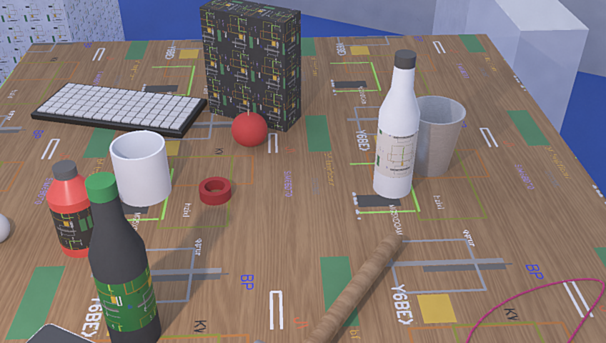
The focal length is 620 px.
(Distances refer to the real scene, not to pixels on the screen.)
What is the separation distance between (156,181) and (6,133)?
0.375 m

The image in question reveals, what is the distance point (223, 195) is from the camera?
947 mm

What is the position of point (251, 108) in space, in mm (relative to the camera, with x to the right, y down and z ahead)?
(-95, -114, 1132)

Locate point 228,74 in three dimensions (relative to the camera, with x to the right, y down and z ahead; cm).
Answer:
(-13.4, -17.4, 111.3)

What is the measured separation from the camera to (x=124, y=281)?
2.161 ft

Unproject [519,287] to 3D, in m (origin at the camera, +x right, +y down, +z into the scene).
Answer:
(0.285, 0.153, 0.813)

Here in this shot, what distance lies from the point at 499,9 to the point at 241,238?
1.478 m

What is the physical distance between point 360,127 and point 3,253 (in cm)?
62.3

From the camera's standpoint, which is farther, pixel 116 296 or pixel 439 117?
pixel 439 117

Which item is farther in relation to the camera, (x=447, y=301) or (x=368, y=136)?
(x=368, y=136)

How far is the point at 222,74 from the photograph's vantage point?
1.119m

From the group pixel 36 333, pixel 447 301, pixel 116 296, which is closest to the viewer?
pixel 116 296

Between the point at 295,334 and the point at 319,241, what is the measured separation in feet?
0.564

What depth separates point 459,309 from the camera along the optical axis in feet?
2.564

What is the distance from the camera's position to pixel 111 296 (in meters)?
0.669

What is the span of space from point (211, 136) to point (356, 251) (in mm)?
386

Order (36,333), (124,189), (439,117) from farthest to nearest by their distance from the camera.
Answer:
(439,117) → (124,189) → (36,333)

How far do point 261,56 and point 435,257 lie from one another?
17.86 inches

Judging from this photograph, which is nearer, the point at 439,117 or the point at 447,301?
the point at 447,301

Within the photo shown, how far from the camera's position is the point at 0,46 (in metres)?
1.613

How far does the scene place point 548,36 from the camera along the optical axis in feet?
6.102

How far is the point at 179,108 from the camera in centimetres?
116.1

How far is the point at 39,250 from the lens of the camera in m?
0.870
